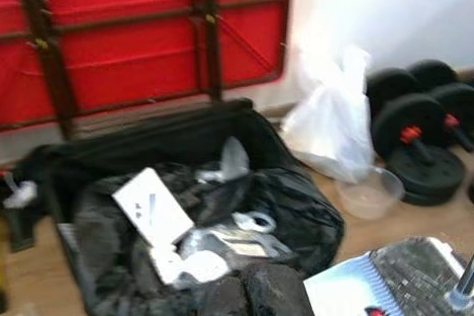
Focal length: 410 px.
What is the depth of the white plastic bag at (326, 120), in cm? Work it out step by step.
Physical span ≈ 34.5 cm
Edges: (324, 53), (329, 175)
Span in pixels = √((329 - 324)² + (175 - 53)²) = 122 px
Distance = focal length · physical span / span in pixels = 410 · 34.5 / 122 = 115.9 cm
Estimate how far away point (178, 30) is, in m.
1.030
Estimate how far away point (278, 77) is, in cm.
120.2
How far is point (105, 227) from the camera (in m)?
0.770
